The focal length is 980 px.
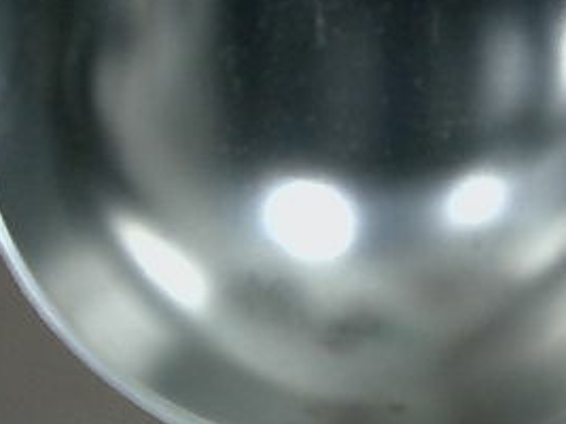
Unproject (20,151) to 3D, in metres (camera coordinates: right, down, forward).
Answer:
(-0.038, -0.009, 0.140)

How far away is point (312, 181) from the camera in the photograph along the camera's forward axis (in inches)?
5.71

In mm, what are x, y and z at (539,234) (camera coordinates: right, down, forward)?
(38, 3, 146)

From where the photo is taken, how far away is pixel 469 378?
13.3 centimetres

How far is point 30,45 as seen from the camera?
0.472 feet

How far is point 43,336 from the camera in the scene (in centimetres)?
25.5

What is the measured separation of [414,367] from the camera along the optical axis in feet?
0.436

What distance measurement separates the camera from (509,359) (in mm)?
136

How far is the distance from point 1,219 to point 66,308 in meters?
0.016

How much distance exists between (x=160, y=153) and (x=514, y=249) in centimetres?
5.4

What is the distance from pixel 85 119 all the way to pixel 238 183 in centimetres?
2.4

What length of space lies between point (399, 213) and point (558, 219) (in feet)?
0.079

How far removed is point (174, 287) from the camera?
13.8 cm

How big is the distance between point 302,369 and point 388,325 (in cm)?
1.4

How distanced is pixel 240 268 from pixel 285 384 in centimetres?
1.9

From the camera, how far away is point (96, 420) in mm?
265

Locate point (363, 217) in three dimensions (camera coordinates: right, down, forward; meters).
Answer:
(0.012, 0.001, 0.144)

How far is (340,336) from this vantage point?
0.135 meters
